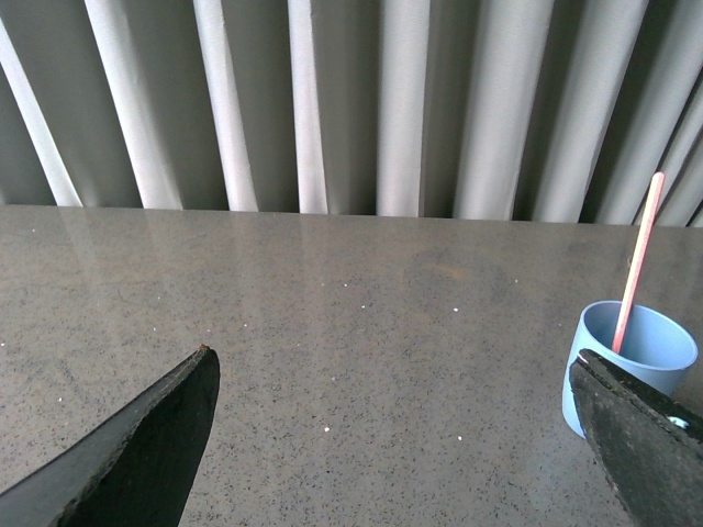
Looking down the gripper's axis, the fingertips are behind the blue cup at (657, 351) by 19 centimeters.
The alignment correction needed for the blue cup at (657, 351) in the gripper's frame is 24 centimeters right and 16 centimeters down.
